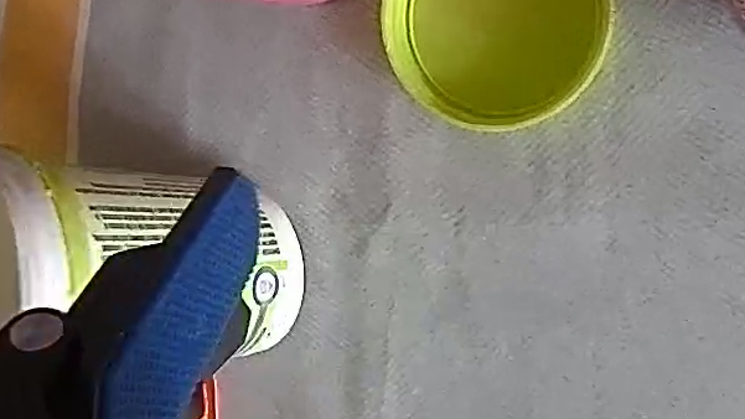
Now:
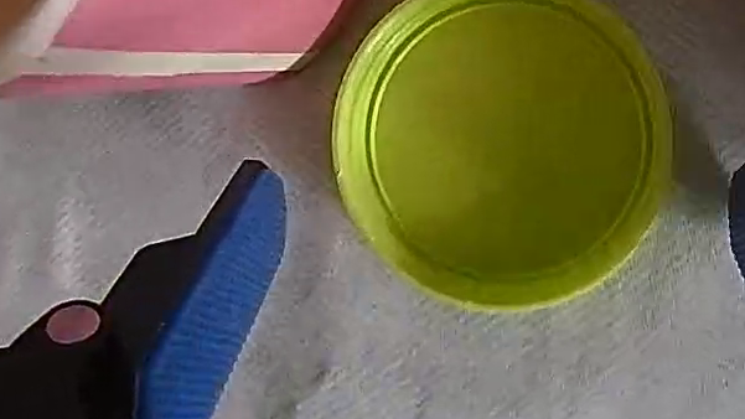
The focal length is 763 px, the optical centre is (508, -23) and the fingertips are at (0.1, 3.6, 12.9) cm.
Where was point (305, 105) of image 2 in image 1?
[359, 9]
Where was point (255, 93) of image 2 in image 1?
[324, 5]
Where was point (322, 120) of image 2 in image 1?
[372, 18]
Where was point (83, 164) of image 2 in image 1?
[201, 68]
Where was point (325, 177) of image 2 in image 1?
[376, 56]
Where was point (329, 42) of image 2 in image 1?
out of view
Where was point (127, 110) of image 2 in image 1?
[234, 22]
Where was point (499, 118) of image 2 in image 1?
out of view
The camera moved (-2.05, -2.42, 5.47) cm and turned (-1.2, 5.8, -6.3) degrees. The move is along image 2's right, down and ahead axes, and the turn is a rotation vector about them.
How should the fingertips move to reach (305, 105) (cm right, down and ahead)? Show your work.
Match in image 1: (359, 9)
Lens distortion: small
Corrected for the turn = (359, 9) rotated by (1.2, -5.8, 6.3) degrees = (275, -28)
Shift in y = -28 - 105 = -133 px
Pixels from centre = -28 - (-23) = -5 px
Depth = (focal length * move down - pixels from centre * move ahead) / shift = (763 * (-2.42) - (-5) * 5.47) / (-133) = (-1846.46 - (-27.35)) / (-133) = -1819.11 / (-133) = 13.7 cm
Right of the camera: about -3.8 cm
Down from the camera: about 2.4 cm
Offset = (right, down, depth) - fingertips = (-3.8, 2.4, 13.7) - (0.1, 3.6, 12.9) = (-3.9, -1.2, 0.8) cm
Would closing now pinch that exact spot? maybe
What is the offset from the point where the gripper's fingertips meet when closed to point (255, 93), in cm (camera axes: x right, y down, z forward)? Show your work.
Match in image 1: (324, 5)
Lens distortion: small
Corrected for the turn = (324, 5) rotated by (1.2, -5.8, 6.3) degrees = (239, -36)
Shift in y = -36 - 93 = -129 px
Pixels from centre = -36 - (-23) = -13 px
Depth = (focal length * move down - pixels from centre * move ahead) / shift = (763 * (-2.42) - (-13) * 5.47) / (-129) = (-1846.46 - (-71.11)) / (-129) = -1775.35 / (-129) = 13.8 cm
Right of the camera: about -4.8 cm
Down from the camera: about 2.2 cm
Offset = (right, down, depth) - fingertips = (-4.8, 2.2, 13.8) - (0.1, 3.6, 12.9) = (-4.9, -1.4, 0.9) cm
Would closing now pinch that exact spot? maybe
